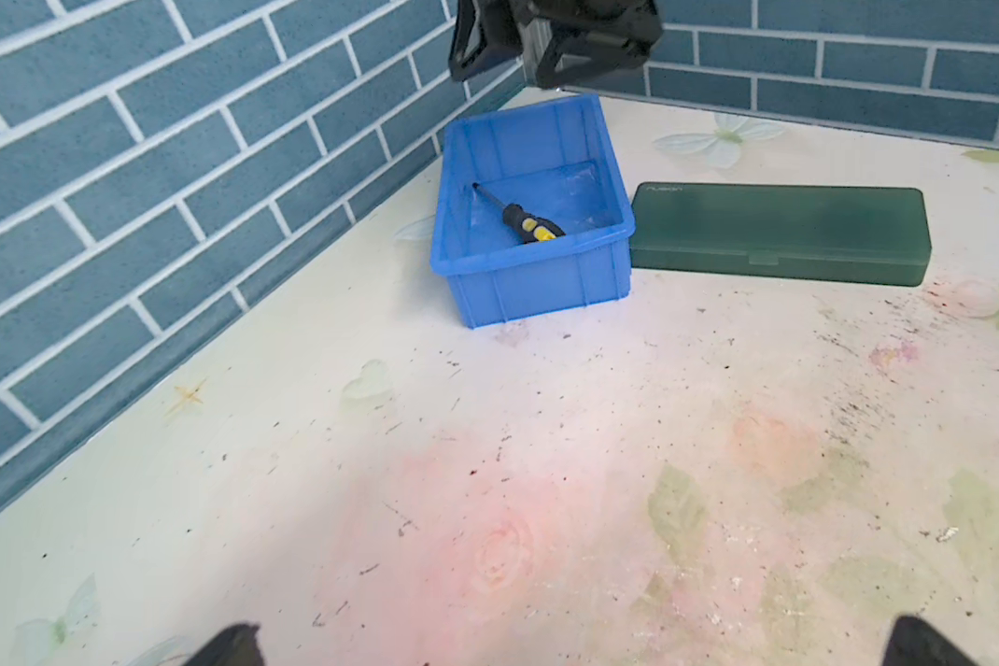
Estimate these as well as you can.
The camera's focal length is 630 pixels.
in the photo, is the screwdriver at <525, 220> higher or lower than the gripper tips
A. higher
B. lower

A. higher

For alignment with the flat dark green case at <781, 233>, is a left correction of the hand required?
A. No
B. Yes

A. No

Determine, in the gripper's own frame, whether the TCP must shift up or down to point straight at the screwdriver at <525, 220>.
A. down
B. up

A. down

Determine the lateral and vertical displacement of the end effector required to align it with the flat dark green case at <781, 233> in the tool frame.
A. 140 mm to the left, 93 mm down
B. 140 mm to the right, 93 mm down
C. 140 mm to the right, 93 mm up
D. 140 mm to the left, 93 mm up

B. 140 mm to the right, 93 mm down

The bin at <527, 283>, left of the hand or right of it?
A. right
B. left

B. left

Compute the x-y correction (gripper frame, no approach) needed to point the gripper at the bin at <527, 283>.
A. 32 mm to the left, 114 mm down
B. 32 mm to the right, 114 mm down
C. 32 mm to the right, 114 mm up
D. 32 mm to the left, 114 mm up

A. 32 mm to the left, 114 mm down

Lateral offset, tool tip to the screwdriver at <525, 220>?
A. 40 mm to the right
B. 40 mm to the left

B. 40 mm to the left

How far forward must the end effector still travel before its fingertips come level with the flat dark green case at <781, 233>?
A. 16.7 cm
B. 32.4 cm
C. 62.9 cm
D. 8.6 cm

B. 32.4 cm

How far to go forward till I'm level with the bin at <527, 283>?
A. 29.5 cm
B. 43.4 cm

A. 29.5 cm

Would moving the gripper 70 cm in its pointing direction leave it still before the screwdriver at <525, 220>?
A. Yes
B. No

B. No

